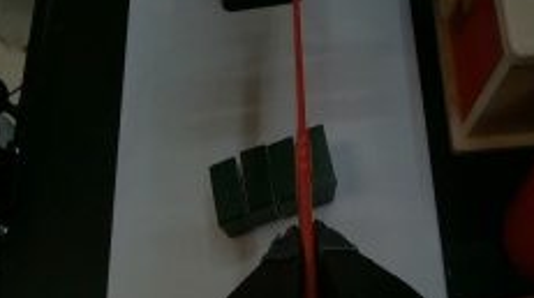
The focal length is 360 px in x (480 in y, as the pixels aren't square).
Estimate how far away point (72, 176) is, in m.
0.32
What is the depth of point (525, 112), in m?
0.25
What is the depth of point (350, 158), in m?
0.29
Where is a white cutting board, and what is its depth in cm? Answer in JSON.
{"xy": [204, 84], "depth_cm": 32.3}
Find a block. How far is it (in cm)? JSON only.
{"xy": [232, 215], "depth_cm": 25.9}
